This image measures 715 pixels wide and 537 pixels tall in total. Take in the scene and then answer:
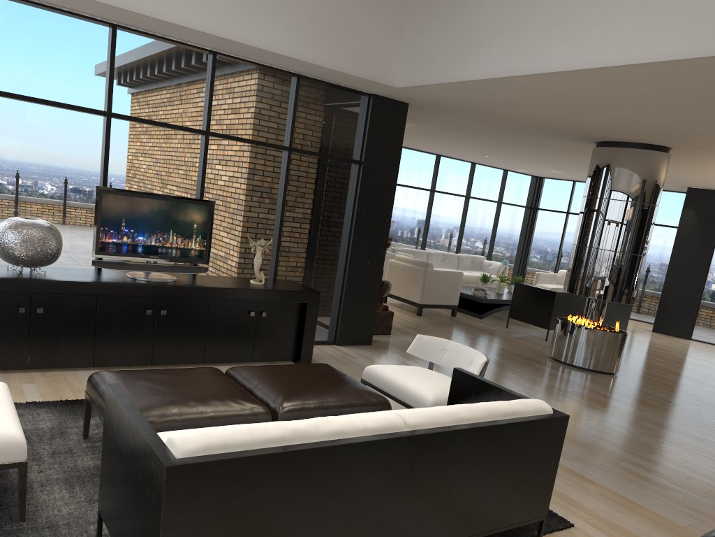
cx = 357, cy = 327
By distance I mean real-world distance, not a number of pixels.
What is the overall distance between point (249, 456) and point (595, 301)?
650 cm

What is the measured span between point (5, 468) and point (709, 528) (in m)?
3.91

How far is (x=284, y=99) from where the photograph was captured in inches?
237

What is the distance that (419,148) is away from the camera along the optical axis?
11607mm

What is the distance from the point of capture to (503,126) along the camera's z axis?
738cm

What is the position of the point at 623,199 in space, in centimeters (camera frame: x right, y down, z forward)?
(310, -149, 720)

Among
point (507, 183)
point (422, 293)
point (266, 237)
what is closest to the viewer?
point (266, 237)

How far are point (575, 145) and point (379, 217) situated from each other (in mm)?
3104

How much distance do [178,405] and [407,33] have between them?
14.2ft

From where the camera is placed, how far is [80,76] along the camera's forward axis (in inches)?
197

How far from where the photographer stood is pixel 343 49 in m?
5.53

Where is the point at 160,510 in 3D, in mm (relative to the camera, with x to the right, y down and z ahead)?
(-631, 583, 1971)

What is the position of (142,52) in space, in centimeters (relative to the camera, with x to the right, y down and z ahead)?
(-182, -233, 521)

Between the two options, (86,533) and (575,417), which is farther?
(575,417)

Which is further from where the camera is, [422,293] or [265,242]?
[422,293]

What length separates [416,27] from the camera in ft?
18.7

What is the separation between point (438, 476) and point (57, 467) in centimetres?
207

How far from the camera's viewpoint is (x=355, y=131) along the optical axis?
6.54 m

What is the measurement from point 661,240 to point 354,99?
8944 millimetres

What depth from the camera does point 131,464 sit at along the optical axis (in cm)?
225

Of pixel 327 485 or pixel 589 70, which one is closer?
pixel 327 485

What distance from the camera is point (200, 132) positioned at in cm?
560

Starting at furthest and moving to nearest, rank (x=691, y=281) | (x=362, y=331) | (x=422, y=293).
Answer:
(x=691, y=281) → (x=422, y=293) → (x=362, y=331)
